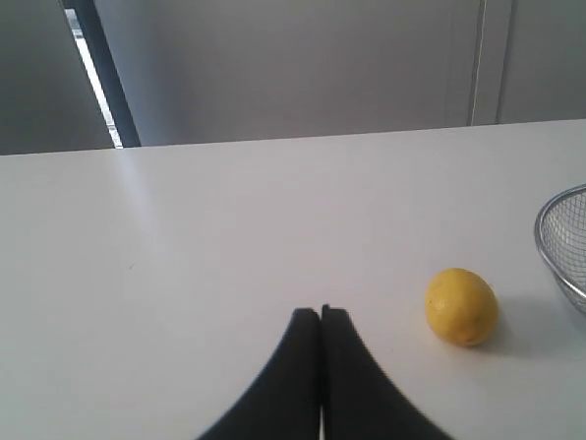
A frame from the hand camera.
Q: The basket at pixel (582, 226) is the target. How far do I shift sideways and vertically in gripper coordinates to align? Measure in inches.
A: right by 9.9 inches, down by 4.0 inches
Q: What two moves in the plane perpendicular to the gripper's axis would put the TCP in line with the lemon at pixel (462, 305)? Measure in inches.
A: right by 4.4 inches, down by 4.8 inches
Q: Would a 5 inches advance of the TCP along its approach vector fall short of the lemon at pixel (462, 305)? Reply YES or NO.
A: YES
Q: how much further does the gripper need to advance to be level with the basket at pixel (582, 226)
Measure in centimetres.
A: 32.7 centimetres
